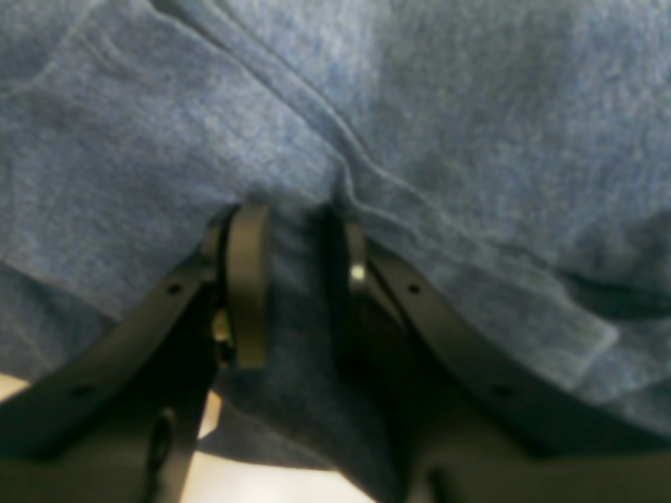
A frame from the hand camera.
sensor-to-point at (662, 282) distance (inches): 4.1
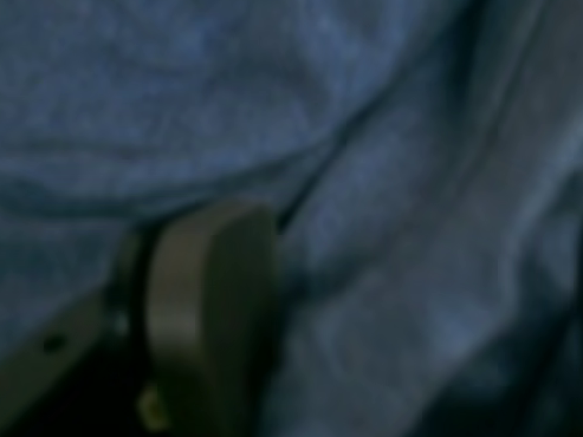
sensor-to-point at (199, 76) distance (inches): 5.2
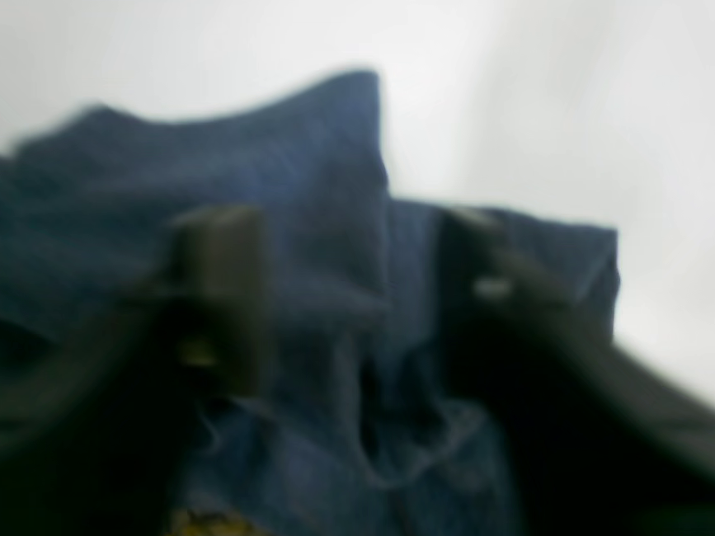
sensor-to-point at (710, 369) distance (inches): 7.4
